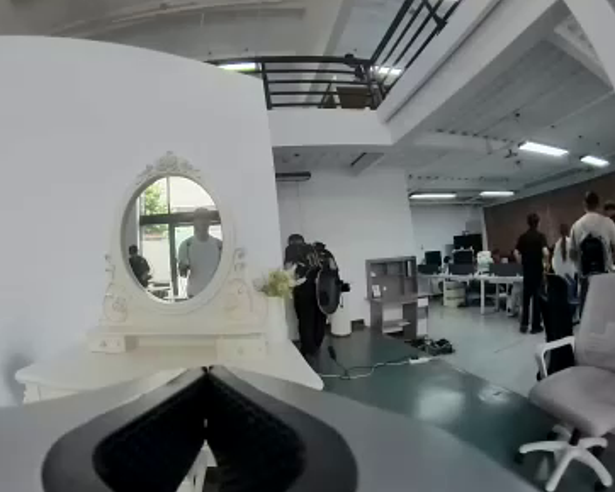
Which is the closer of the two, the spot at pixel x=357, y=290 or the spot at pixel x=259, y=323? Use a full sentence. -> Checking the spot at pixel x=357, y=290 against the spot at pixel x=259, y=323, the one with less depth is the spot at pixel x=259, y=323.
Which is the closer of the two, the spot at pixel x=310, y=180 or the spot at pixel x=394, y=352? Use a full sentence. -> Checking the spot at pixel x=310, y=180 against the spot at pixel x=394, y=352, the one with less depth is the spot at pixel x=394, y=352.
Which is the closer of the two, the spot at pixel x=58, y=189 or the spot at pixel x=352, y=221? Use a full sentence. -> Checking the spot at pixel x=58, y=189 against the spot at pixel x=352, y=221, the one with less depth is the spot at pixel x=58, y=189.
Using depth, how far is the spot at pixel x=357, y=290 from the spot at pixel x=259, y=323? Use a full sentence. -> As the crow flies, the spot at pixel x=357, y=290 to the spot at pixel x=259, y=323 is 3.22m.
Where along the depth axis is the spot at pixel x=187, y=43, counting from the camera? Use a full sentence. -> The camera sees the spot at pixel x=187, y=43 at a depth of 3.63m.
